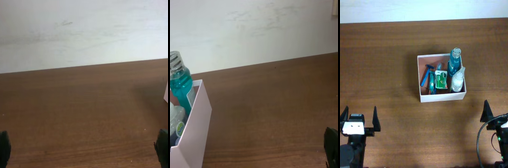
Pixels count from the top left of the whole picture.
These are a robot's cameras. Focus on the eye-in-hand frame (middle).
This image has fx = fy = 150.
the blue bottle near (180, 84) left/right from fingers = 4 inches to the left
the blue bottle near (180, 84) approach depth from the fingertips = 7 inches
